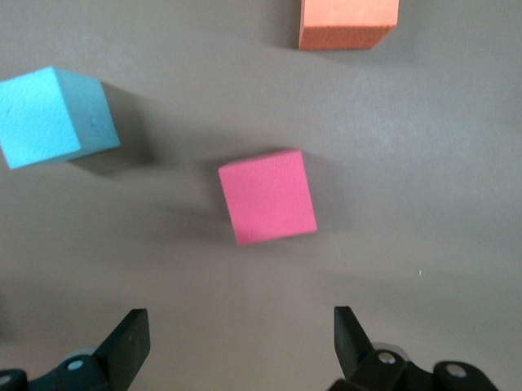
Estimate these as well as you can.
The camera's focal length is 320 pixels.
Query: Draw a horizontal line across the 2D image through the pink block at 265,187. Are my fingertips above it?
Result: No.
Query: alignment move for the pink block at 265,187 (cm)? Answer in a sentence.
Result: I'd say 1.3 cm to the right and 5.9 cm up.
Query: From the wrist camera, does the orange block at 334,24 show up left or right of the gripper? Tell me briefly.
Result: Going by the photo, right.
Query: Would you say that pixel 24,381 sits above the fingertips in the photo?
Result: No.
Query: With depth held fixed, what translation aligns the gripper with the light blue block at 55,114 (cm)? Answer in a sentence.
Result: The move is 13.7 cm to the left and 11.1 cm up.
